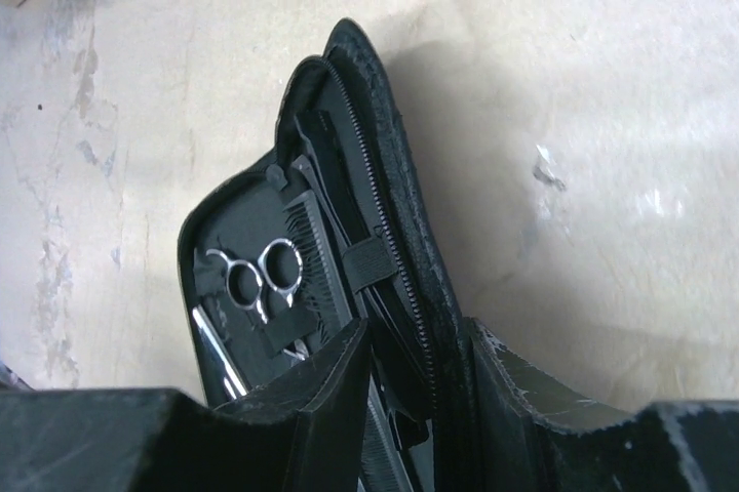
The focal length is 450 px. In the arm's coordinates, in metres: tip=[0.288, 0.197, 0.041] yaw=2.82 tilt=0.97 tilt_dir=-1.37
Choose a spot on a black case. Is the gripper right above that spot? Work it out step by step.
Black case: at (338, 101)
Spot straight below the gripper: (418, 331)
Gap right in the image ≈ -0.040 m
Gap up in the image ≈ 0.084 m
Image right, in the arm's axes = (cos(yaw), sin(yaw)) = (cos(2.82), sin(2.82)) = (-0.949, 0.316)
Image up, in the arm's axes = (-sin(yaw), cos(yaw)) = (-0.316, -0.949)
Move = gap right × image right + gap up × image up = -0.040 × (-0.949, 0.316) + 0.084 × (-0.316, -0.949) = (0.011, -0.092) m
Goal = tip + move = (0.288, 0.197) + (0.011, -0.092) = (0.299, 0.105) m
Length of the move = √(0.011² + (-0.092)²) = 0.093 m
Lined up (within 0.02 m)? 0.093 ≥ 0.02, so no
